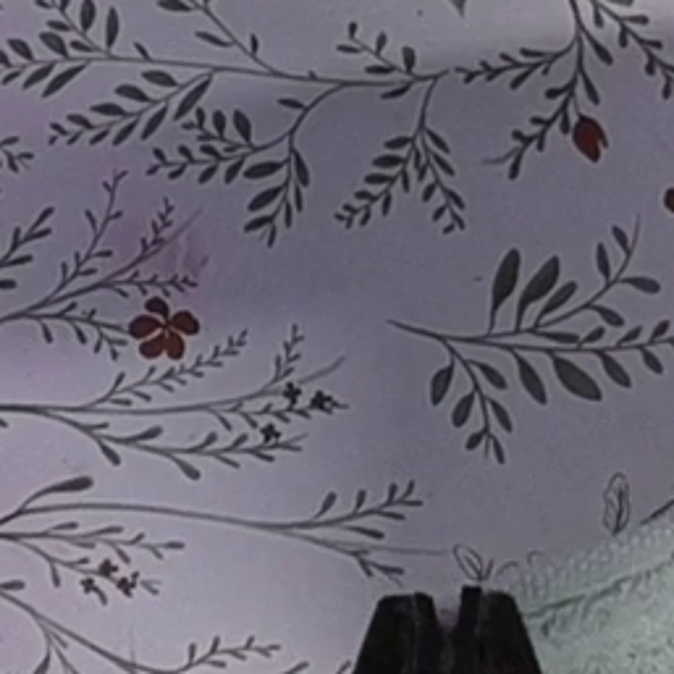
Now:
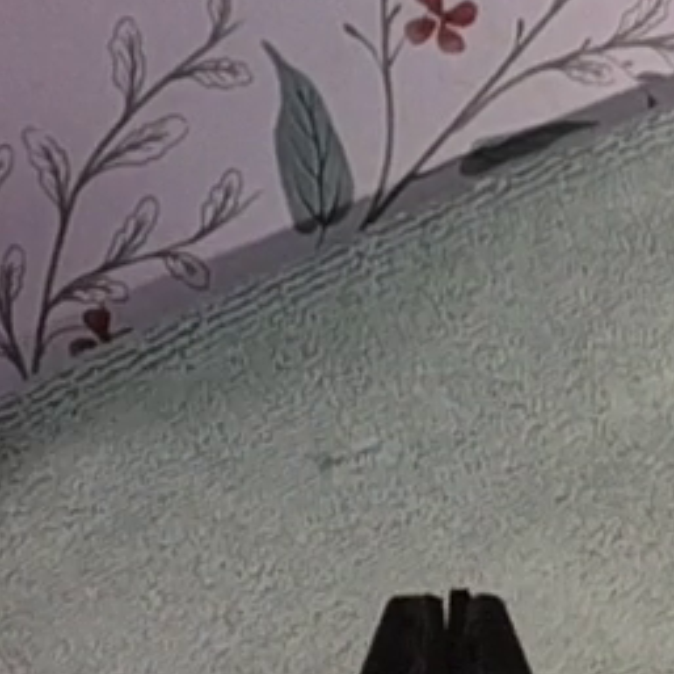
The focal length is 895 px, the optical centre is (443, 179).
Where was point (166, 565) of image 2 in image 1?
out of view
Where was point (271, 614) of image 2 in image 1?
out of view
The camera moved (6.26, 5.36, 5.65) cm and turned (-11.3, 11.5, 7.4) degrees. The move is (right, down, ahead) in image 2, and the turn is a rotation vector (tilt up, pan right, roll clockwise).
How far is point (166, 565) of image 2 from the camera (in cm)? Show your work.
Match in image 1: out of view, so can't triangulate
Estimated depth ~ 14.7 cm
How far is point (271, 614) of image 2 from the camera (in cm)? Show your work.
Match in image 1: out of view, so can't triangulate
Estimated depth ~ 15.2 cm
